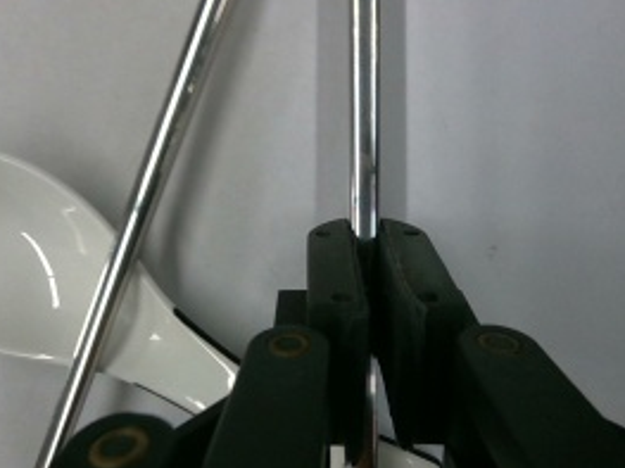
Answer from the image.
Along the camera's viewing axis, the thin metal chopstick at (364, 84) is 11 centimetres out.
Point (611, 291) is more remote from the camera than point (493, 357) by 4 centimetres.
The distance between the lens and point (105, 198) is 12 centimetres.
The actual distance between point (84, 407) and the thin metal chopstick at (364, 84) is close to 10 centimetres.
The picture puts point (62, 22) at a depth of 12 centimetres.
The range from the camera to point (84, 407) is 13 centimetres.
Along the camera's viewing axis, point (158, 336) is 12 centimetres out.
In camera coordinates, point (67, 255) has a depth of 12 centimetres.
